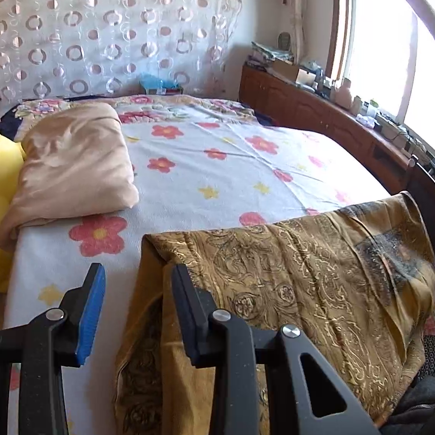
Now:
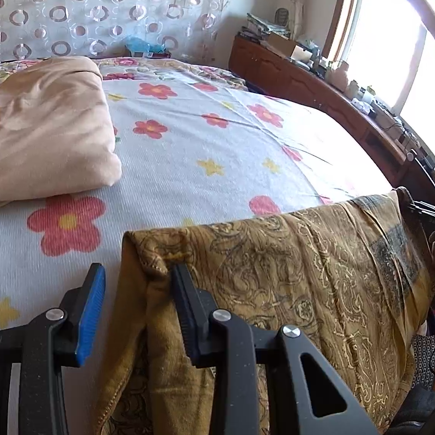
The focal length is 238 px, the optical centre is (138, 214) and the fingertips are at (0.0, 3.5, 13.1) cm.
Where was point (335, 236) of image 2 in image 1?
[315, 239]
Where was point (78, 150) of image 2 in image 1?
[107, 182]
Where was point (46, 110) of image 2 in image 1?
[78, 151]
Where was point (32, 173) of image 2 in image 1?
[73, 198]
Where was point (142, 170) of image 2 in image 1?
[154, 197]
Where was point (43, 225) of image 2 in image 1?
[81, 236]
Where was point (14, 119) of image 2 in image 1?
[52, 157]
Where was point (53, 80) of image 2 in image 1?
[82, 126]
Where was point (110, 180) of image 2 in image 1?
[131, 203]
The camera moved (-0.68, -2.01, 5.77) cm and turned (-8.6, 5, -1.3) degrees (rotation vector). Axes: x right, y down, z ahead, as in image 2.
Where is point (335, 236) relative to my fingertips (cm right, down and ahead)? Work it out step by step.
Match in image 1: (315, 239)
Lens distortion: too large to triangulate
Depth ≈ 15.5 cm
Right of the camera ≈ 17.3 cm
Down from the camera ≈ 2.0 cm
From the fingertips = (right, down, depth) − fingertips = (17.3, 2.0, 15.5) − (0.0, 3.5, 13.1) = (17.3, -1.5, 2.4) cm
Between the fingers? no
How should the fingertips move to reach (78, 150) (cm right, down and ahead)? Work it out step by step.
Match in image 1: (107, 182)
Lens distortion: small
With the camera's turn undone = (107, 182) rotated by (8.6, -5, 1.3) degrees = (85, 143)
Disparity in x = 85 − 78 = 7 px, too small to triangulate
Depth ≈ 16.4 cm
Right of the camera ≈ -4.3 cm
Down from the camera ≈ -4.6 cm
From the fingertips = (right, down, depth) − fingertips = (-4.3, -4.6, 16.4) − (0.0, 3.5, 13.1) = (-4.3, -8.1, 3.3) cm
Between the fingers? no
